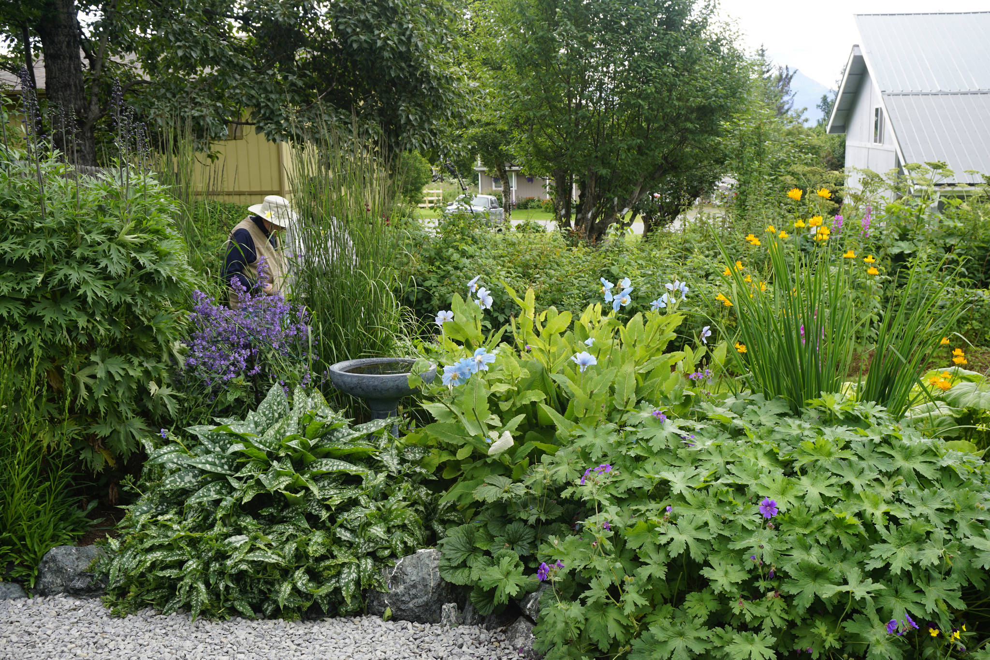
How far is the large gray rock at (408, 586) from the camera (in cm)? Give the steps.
Edge pixels: (367, 596), (449, 596)
Actual span ≈ 29.8 cm
Span in the image = 449 − 367 = 82 px
Focal length ≈ 640 px
Depth = focal length × actual span ÷ span in the image = 640 × 29.8 ÷ 82 = 232.6 cm
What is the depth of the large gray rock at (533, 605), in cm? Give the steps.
Edge pixels: (546, 582), (531, 619)
Actual span ≈ 13.3 cm
Span in the image = √((546 − 531)² + (619 − 582)²) = 40 px
Depth = focal length × actual span ÷ span in the image = 640 × 13.3 ÷ 40 = 212.8 cm
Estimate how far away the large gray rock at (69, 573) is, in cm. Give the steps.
Edge pixels: (35, 584), (104, 583)
Actual span ≈ 26.8 cm
Span in the image = √((104 − 35)² + (584 − 583)²) = 69 px
Depth = focal length × actual span ÷ span in the image = 640 × 26.8 ÷ 69 = 248.6 cm
